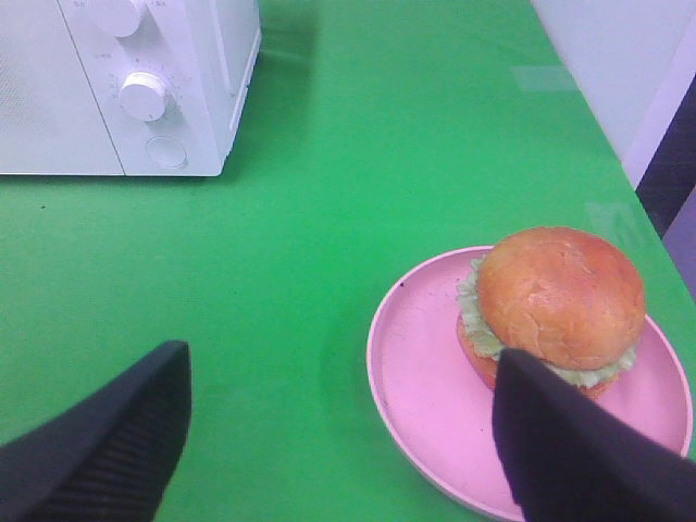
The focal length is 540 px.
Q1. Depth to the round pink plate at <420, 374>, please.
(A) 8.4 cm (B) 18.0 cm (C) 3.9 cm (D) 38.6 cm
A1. (D)

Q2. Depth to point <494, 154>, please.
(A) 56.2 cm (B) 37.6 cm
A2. (A)

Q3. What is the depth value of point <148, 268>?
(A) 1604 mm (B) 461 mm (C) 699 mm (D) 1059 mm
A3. (B)

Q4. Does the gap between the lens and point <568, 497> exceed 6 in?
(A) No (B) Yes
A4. (A)

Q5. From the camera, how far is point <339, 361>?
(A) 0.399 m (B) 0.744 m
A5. (A)

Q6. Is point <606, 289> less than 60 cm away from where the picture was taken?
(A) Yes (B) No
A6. (A)

